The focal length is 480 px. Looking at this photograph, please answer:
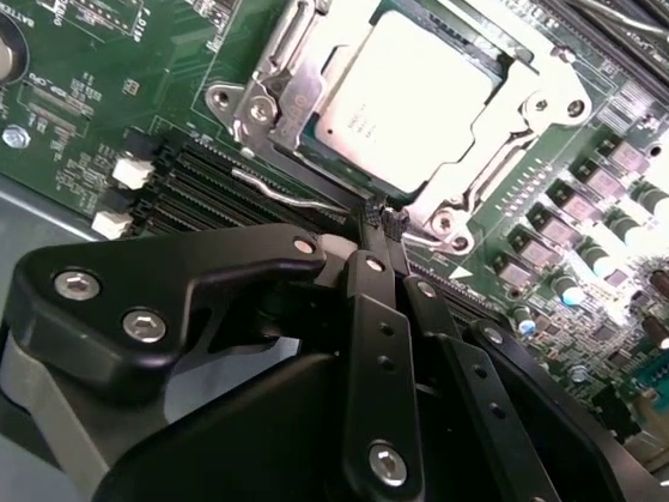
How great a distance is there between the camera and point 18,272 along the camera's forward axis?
2.80 inches

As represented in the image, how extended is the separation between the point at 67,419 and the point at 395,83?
11.5 centimetres

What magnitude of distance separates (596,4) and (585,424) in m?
0.111

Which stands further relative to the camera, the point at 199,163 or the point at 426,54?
the point at 199,163

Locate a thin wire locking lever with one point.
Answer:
(284, 198)

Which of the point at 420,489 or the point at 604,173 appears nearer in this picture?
the point at 420,489

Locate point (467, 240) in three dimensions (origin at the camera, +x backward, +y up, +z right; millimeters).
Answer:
(-169, 4, 47)

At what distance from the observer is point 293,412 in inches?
2.96

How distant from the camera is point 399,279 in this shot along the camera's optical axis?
130mm

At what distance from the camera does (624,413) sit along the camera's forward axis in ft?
0.623

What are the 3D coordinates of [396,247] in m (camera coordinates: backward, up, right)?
(-0.145, 0.001, 0.019)

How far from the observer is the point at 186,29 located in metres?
0.138

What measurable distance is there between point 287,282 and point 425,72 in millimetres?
73

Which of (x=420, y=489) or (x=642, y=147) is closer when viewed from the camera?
(x=420, y=489)

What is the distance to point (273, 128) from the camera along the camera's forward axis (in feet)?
0.472

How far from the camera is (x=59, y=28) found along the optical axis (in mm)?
138

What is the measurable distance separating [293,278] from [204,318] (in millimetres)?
23

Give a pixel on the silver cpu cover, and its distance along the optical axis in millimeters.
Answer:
[537,101], 139 millimeters

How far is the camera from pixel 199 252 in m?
0.095
